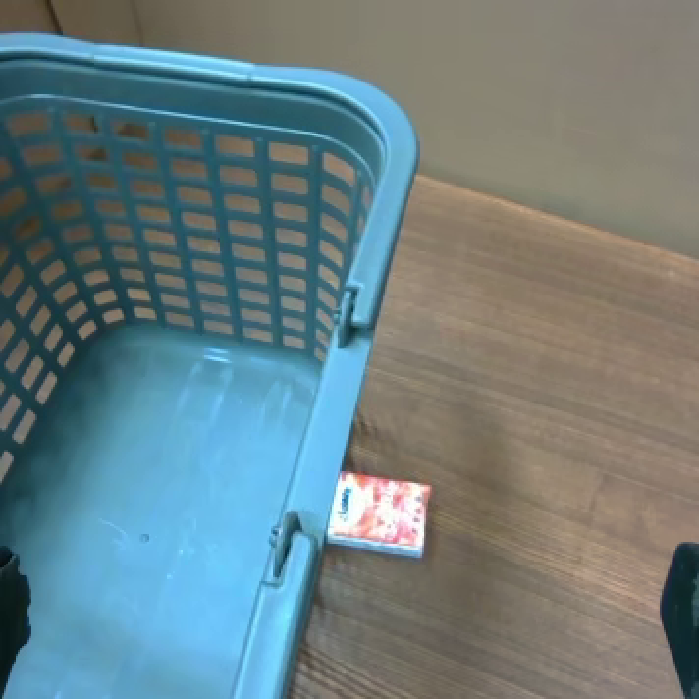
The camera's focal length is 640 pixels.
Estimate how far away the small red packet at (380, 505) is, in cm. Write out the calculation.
True size ≈ 5.3 cm
Endpoints: (374, 551), (385, 479)
Size in pixels = √((385 - 374)² + (551 - 479)²) = 73 px
Distance = focal length × true size / size in pixels = 640 × 5.3 / 73 = 46.5 cm
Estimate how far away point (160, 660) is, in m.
0.43
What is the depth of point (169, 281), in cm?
52.3
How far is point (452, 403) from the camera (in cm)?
56.5
